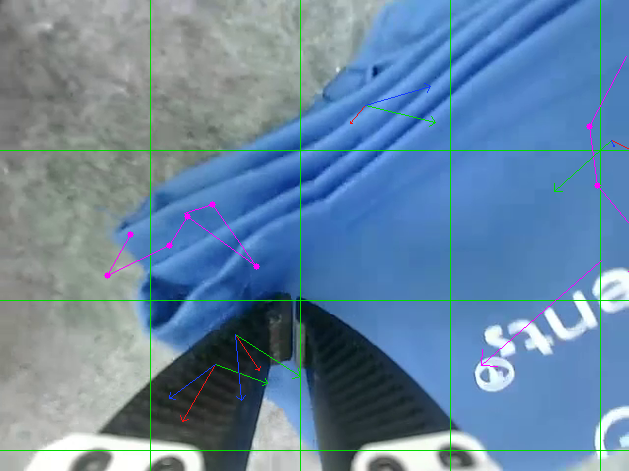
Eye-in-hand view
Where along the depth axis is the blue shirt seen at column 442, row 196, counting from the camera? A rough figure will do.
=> 5in.
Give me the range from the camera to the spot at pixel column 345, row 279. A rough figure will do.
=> 6in.
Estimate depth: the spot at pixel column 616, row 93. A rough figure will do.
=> 5in.
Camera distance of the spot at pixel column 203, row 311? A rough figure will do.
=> 5in.
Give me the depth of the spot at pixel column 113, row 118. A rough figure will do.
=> 5in.
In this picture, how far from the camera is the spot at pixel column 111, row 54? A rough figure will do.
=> 5in.
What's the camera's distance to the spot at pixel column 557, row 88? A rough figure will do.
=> 5in.
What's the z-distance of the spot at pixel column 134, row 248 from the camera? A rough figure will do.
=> 5in.
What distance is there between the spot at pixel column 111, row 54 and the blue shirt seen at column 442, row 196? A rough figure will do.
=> 4in.
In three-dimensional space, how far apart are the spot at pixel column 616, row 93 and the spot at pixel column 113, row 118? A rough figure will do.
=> 6in.
